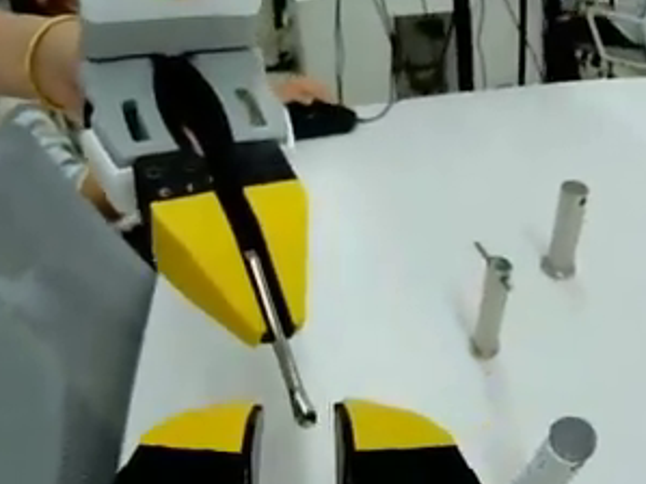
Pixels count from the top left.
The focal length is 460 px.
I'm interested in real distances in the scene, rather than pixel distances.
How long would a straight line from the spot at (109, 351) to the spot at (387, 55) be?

approximately 189.6 centimeters

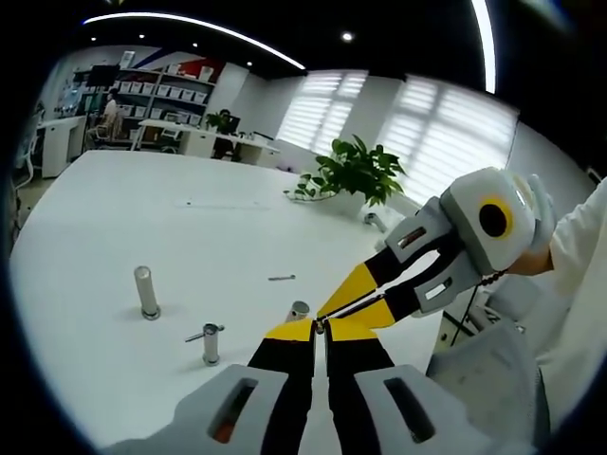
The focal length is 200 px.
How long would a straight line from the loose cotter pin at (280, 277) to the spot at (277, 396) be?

approximately 30.0 centimeters

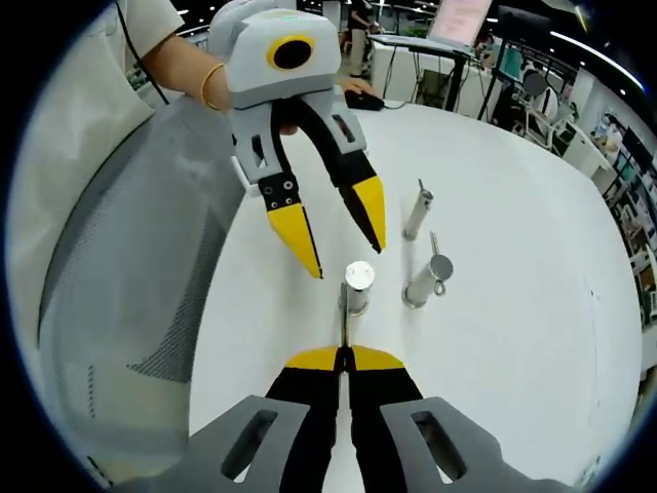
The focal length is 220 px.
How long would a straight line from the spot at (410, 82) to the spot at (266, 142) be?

approximately 195.7 centimeters

